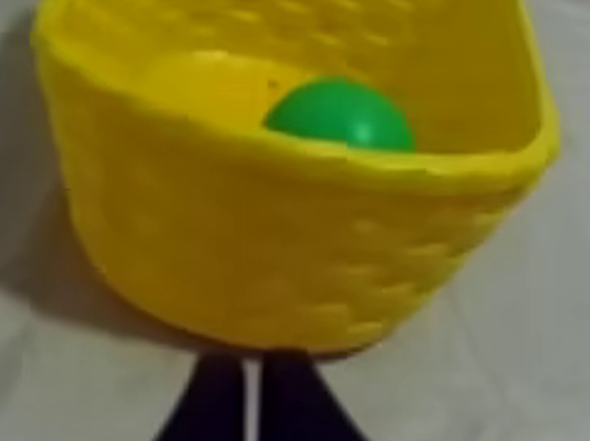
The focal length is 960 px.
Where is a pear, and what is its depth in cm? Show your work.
Pixel: (338, 112)
Opposite edges: (280, 100), (407, 123)
Size in pixels = sqrt((407 - 280)^2 + (123 - 100)^2) = 129 px
Physical size: about 5.7 cm
Depth = focal length * physical size / size in pixels = 960 * 5.7 / 129 = 42.4 cm
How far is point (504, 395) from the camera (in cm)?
38.1
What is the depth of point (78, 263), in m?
0.394
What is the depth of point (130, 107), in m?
0.299
